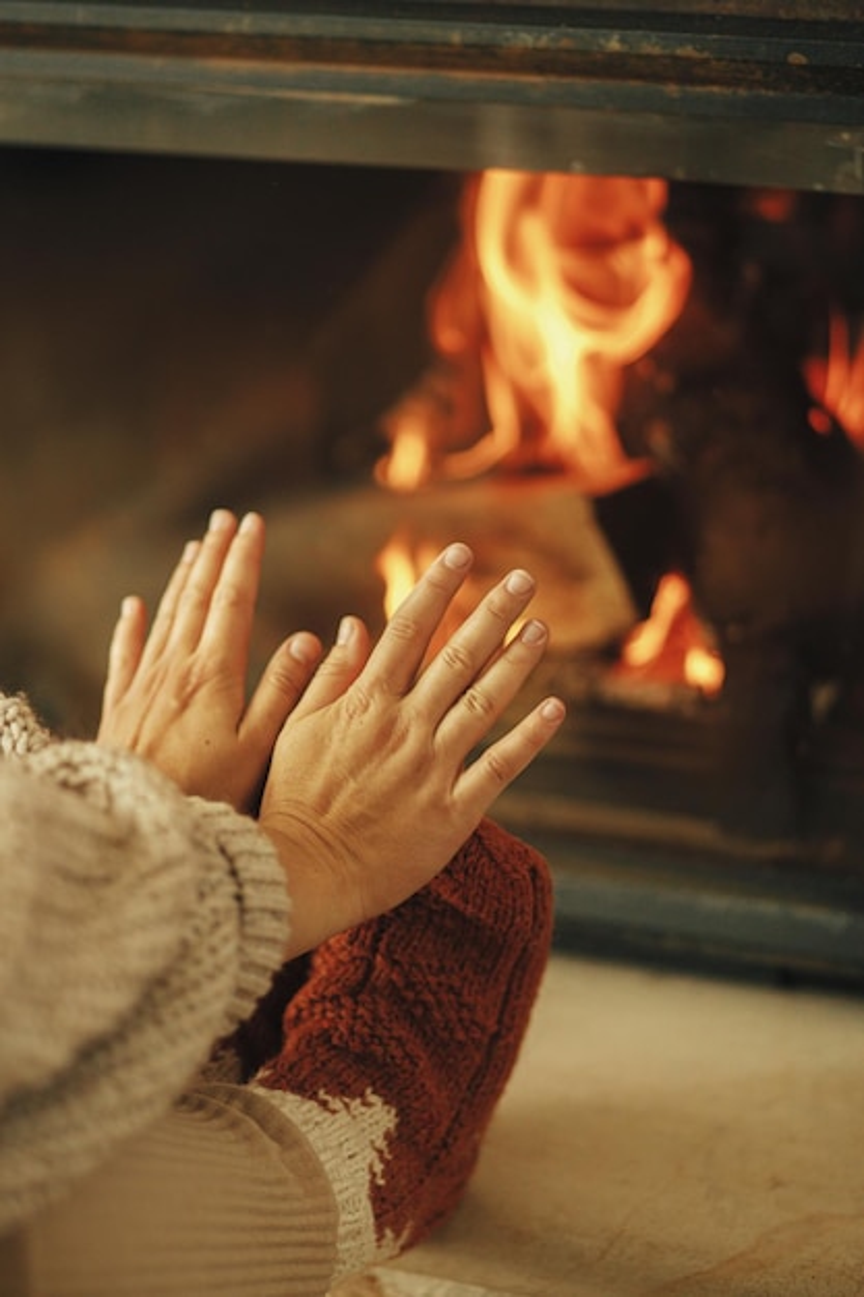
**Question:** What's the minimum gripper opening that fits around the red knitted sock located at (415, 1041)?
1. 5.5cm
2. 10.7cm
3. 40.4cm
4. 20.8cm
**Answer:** 2

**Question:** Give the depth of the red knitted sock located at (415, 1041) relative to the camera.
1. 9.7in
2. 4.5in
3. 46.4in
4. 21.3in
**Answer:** 3

